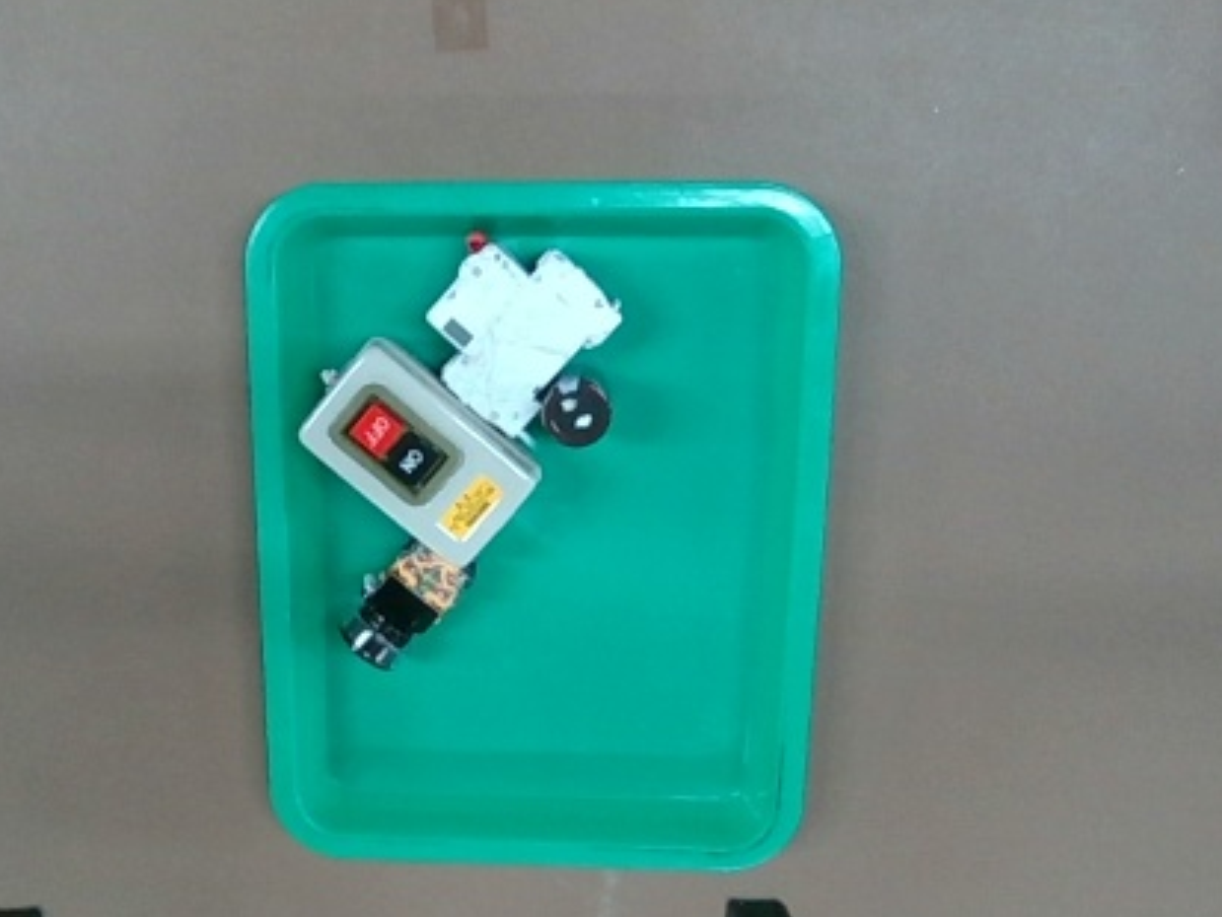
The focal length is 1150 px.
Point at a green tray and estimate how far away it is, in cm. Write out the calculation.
Pixel: (605, 708)
Opposite edges: (542, 184), (542, 862)
Apparent span = 862 − 184 = 678 px
Physical span ≈ 33.1 cm
Distance from the camera = focal length × physical span ÷ apparent span = 1150 × 33.1 ÷ 678 = 56.1 cm
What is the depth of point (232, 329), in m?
0.550
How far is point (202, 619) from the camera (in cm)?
58.7
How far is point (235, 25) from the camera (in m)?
0.517
